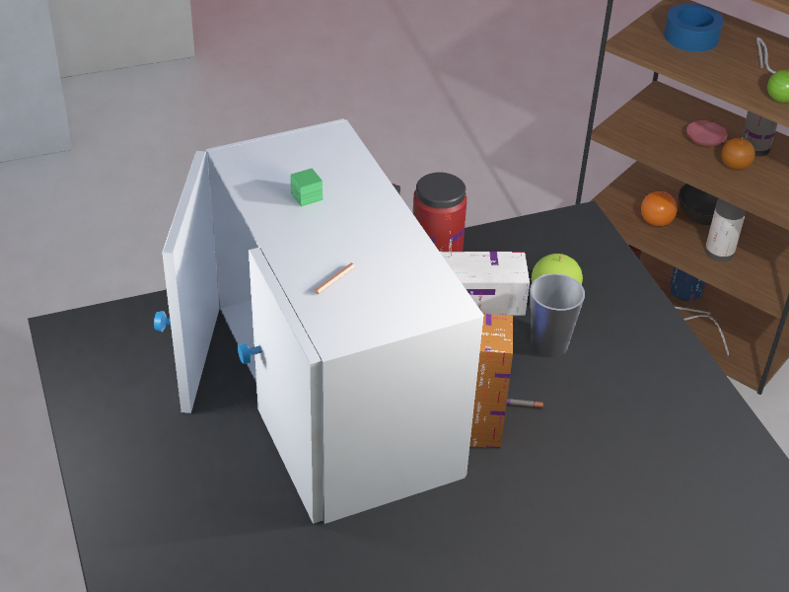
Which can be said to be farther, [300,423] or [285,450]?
[285,450]

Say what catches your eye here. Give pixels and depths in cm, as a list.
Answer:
- cup [554, 313]: 183.4 cm
- block [306, 186]: 166.2 cm

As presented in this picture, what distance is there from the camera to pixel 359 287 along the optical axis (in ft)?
5.139

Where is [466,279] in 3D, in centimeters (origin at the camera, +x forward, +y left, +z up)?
(192.9, -10.9, 2.4)

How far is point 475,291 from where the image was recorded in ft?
6.358

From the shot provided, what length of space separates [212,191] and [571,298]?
54.4cm

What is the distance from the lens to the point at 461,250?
6.702 feet

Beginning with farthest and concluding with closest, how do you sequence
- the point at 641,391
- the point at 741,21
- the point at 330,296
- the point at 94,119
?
1. the point at 94,119
2. the point at 741,21
3. the point at 641,391
4. the point at 330,296

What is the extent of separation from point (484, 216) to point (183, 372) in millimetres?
1738

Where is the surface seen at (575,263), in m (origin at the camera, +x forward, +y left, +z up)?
(1.968, -0.277, 0.049)

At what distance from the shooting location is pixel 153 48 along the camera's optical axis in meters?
3.833

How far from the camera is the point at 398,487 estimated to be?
1687 mm

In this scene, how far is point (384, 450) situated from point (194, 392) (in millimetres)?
336

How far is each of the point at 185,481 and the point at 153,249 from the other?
159.9 cm

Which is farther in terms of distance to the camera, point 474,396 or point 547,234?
point 547,234

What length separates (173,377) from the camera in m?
1.856

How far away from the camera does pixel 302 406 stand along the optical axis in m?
1.556

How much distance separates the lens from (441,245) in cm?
200.5
